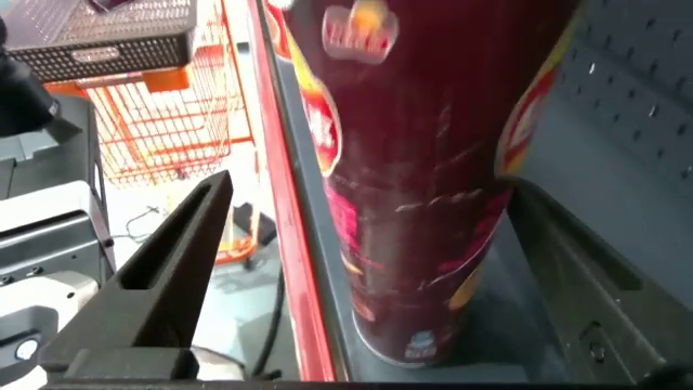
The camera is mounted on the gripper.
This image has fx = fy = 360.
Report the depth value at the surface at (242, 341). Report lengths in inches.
43.0
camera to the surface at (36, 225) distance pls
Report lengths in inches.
14.5
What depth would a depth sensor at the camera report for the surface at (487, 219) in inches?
4.4
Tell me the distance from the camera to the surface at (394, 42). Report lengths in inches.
2.7
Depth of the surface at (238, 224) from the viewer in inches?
50.8
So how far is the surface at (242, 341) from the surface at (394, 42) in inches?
46.4
